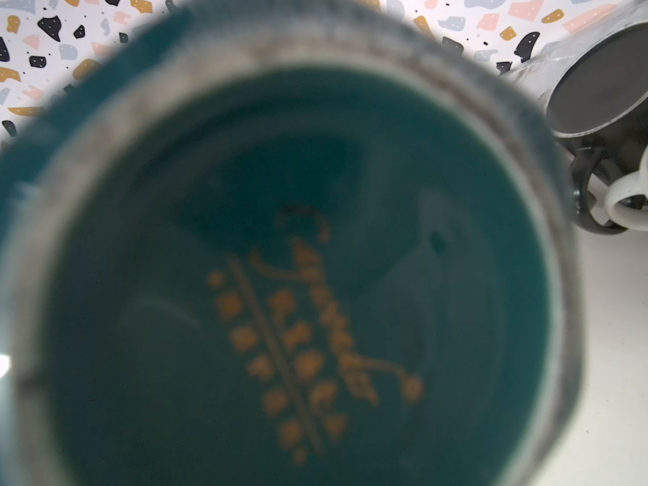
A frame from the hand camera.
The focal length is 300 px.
The distance between the lens and the point at (51, 7) is 62.7 cm.
The distance between the lens and the dark cup at pixel (624, 75) is 16.9 cm.
Between the point at (537, 36) and the point at (616, 97), the greater distance from the camera belongs to the point at (537, 36).
In camera coordinates, the point at (66, 16) has a depth of 63.5 cm.
The point at (627, 180) appears at a camera distance of 17.1 cm.
The point at (573, 482) sits 19.5 cm from the camera.
The camera is separated from the point at (585, 31) by 33.6 cm.
Taking depth into account, the dark cup at pixel (624, 75) and the point at (585, 31) are 26.1 cm apart.
